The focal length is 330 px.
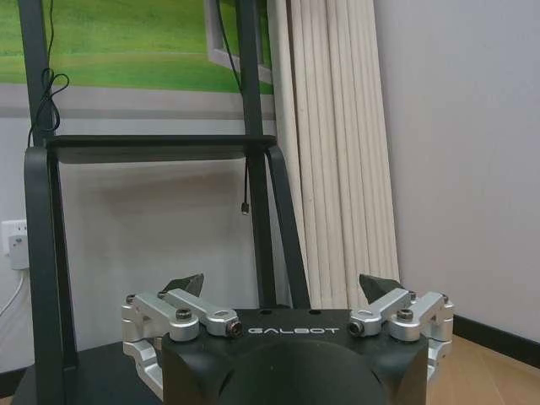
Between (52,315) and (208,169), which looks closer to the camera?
(52,315)

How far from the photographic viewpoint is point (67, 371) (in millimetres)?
734

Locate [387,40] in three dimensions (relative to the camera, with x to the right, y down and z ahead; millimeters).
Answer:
(402, -546, 1075)

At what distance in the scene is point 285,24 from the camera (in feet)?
3.155

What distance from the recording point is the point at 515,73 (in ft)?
2.512

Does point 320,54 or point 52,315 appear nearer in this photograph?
point 52,315

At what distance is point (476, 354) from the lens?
85.9cm

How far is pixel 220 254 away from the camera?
102.6 cm

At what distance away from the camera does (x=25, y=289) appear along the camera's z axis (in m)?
0.814

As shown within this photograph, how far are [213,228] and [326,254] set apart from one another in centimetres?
35.7

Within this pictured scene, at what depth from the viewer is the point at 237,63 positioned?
1.023 m

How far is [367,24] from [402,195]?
0.566 m

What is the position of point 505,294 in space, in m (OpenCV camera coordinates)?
(0.618, 0.228, 0.839)

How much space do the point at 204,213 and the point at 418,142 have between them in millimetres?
697

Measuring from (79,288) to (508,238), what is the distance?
1114mm

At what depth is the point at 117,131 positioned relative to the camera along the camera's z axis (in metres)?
0.905

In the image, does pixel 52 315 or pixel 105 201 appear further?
pixel 105 201

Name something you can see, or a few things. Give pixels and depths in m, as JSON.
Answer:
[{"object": "TV stand", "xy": [161, 148], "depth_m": 0.711}]
